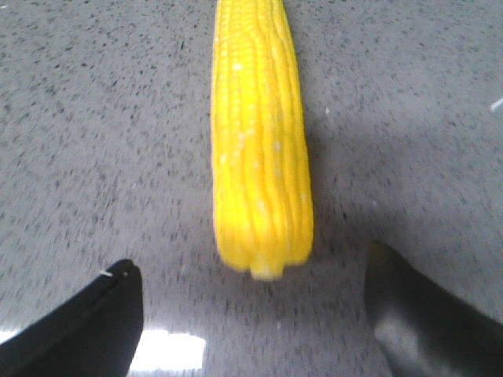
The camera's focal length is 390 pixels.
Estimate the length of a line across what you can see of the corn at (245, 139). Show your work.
True size ≈ 4.7 cm
Endpoints: (211, 140), (304, 138)
Apparent size = √((304 − 211)² + (140 − 138)²) = 93 px
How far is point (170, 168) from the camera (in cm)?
22.5
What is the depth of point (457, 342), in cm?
7.1
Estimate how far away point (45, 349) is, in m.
0.070
